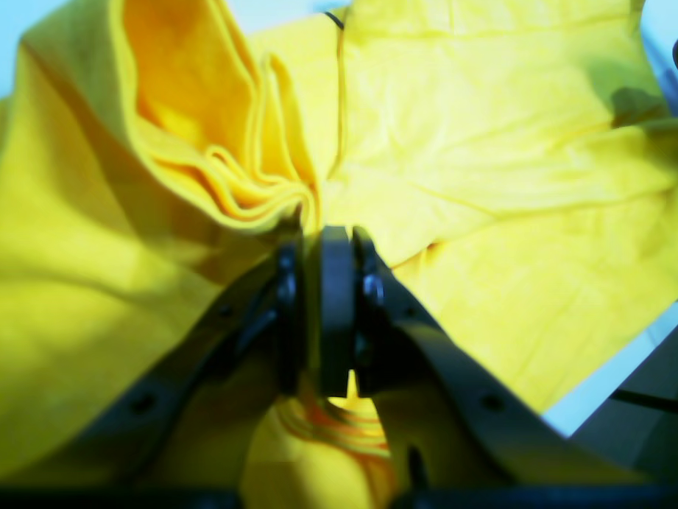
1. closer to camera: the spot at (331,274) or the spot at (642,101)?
the spot at (331,274)
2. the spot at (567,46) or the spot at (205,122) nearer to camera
the spot at (205,122)
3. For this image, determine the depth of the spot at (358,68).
17.6 centimeters
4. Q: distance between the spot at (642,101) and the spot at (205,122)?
25.1 centimeters
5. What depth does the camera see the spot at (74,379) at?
10.7 centimeters
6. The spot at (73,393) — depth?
10.6 centimeters
